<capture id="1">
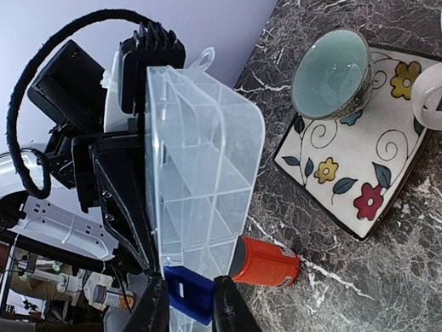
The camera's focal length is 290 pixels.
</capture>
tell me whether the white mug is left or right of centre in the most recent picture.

right

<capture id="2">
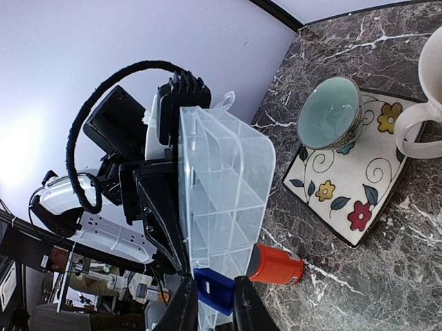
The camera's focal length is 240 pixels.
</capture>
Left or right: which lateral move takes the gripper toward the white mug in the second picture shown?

right

